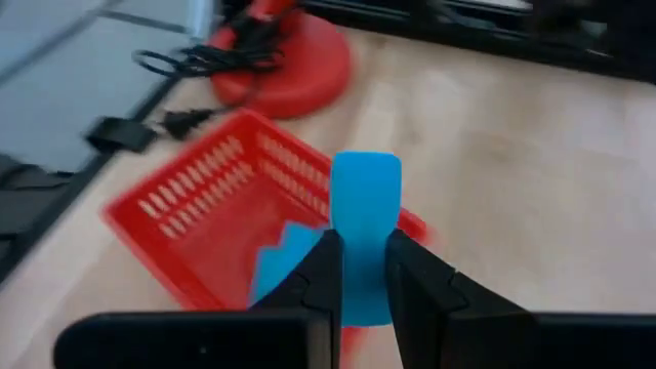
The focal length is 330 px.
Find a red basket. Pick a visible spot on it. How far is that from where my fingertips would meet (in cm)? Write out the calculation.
Where the fingertips would meet: at (361, 243), depth ≈ 10.9 cm
Red basket: at (195, 221), depth ≈ 23.8 cm
Forward = object depth − fingertip depth = 23.8 − 10.9 = 12.9 cm
Right of the fingertips ≈ -10.7 cm
Down from the fingertips ≈ 0.7 cm
Distance = √(forward² + right² + down²) = √(12.9² + (-10.7)² + 0.7²) = 16.8 cm
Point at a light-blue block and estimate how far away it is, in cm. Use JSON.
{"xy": [365, 200], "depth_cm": 9.6}
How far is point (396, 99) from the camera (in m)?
0.324
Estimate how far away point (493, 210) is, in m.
0.253
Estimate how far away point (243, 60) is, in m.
0.281
